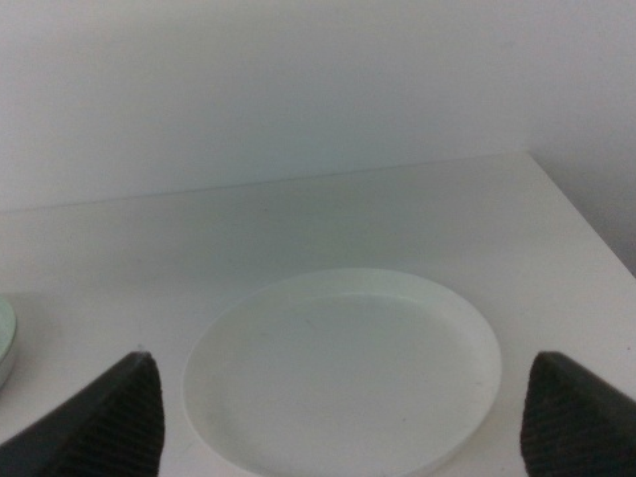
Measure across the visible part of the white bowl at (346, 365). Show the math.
Actual span ≈ 18.2 cm
Edges: (186, 372), (501, 372)
Apparent span = 501 − 186 = 315 px
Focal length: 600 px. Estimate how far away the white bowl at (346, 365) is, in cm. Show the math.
Depth = focal length × actual span ÷ apparent span = 600 × 18.2 ÷ 315 = 34.7 cm
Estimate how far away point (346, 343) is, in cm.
38.7
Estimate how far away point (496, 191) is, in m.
0.565
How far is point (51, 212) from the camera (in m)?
0.647
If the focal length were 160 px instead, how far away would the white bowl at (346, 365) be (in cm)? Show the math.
Depth = focal length × actual span ÷ apparent span = 160 × 18.2 ÷ 315 = 9.2 cm
